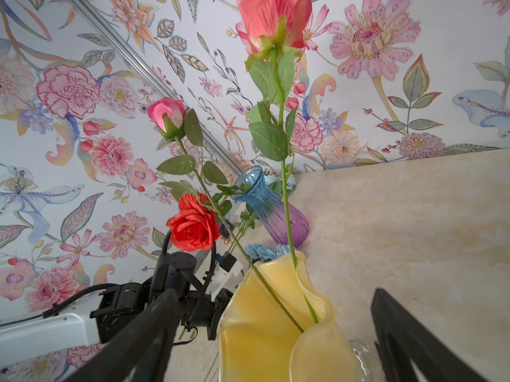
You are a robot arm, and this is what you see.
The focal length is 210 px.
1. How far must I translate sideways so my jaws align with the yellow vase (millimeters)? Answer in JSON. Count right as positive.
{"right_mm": -10}
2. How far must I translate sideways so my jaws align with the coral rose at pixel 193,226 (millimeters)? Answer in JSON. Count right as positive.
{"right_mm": -125}
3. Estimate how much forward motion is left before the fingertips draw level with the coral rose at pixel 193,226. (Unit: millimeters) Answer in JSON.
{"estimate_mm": 198}
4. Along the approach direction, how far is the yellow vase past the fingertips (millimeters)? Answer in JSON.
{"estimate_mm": 87}
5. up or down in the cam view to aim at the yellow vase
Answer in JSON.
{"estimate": "down"}
